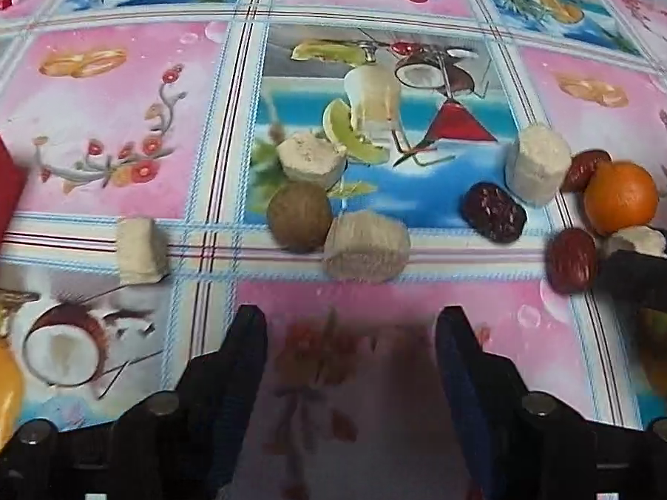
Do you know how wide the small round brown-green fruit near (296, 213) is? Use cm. 2.2 cm
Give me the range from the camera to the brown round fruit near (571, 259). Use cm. 15.4 cm
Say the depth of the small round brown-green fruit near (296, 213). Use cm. 14.6 cm
